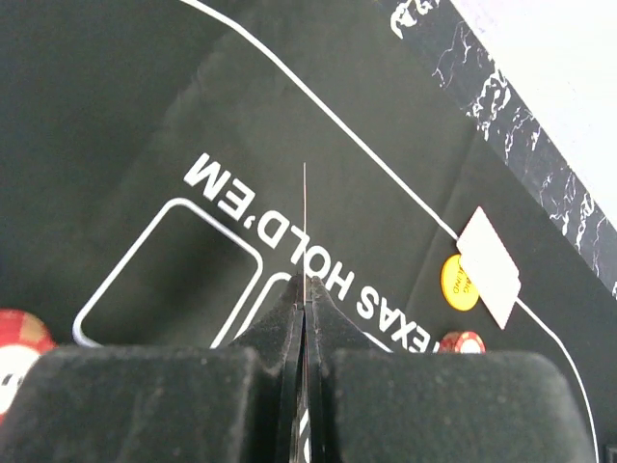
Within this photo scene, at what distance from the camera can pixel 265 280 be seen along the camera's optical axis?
0.245 metres

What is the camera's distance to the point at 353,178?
0.965ft

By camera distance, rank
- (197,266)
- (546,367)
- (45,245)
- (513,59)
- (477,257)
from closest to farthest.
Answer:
(546,367) → (45,245) → (197,266) → (477,257) → (513,59)

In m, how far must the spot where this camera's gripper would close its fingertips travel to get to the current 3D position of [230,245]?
0.100

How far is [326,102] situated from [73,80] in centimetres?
16.7

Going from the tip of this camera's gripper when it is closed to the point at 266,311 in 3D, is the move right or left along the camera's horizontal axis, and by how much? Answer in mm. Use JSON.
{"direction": "left", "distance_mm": 26}

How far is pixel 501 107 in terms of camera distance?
419 millimetres

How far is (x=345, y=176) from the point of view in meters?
0.291

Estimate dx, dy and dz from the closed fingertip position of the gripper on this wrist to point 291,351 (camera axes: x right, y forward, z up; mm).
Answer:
(-2, -71, -4)

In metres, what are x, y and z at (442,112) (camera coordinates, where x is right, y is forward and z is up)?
(0.128, 0.362, 0.118)

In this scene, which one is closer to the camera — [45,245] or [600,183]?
[45,245]

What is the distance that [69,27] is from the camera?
20.7 centimetres

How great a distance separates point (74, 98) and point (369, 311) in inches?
9.10

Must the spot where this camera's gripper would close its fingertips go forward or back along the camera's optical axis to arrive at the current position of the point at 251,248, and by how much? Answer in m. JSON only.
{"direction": "forward", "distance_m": 0.094}

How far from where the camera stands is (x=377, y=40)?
331 millimetres

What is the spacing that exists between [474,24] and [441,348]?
34.8 cm

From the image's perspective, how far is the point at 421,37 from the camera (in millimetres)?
364

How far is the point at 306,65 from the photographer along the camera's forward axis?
0.287 meters

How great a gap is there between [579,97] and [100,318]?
0.510 meters

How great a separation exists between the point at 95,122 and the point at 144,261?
0.267ft

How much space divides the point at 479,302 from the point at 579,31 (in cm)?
29.0

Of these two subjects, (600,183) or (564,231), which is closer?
(564,231)

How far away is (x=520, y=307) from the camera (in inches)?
15.03

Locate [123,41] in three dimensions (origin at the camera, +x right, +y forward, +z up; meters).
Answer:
(-0.109, 0.220, 0.114)

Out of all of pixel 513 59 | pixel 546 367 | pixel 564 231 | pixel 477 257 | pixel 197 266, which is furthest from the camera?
pixel 564 231

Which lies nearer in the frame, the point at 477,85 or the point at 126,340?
the point at 126,340

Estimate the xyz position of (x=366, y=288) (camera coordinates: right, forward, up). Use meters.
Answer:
(0.044, 0.285, -0.040)
